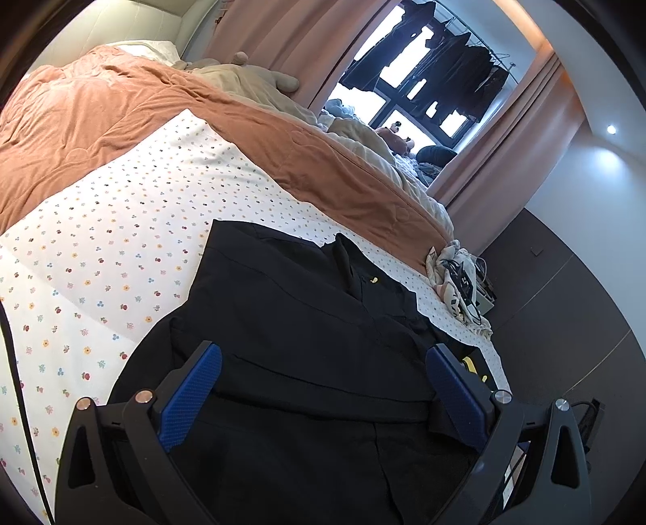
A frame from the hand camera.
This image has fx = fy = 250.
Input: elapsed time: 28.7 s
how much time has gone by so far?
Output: 28.7 seconds
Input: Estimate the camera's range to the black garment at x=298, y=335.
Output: around 28.4 centimetres
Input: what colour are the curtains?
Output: dusty pink
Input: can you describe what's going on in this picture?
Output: it's a bedroom seen through a wide-angle camera, with a dark piece of clothing laid out on a patterned sheet between two gripper fingers. rumpled bedding is pushed back behind it. further away there are curtains around a bright window with more clothes hanging in front of it.
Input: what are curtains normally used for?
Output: they're for blocking light and giving privacy at a window.
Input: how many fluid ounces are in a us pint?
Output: 16 fluid ounces
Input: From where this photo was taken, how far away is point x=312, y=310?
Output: around 33.1 centimetres
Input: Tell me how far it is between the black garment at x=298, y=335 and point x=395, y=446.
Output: around 18.3 centimetres
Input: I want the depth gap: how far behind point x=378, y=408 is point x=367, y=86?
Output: around 110.8 centimetres
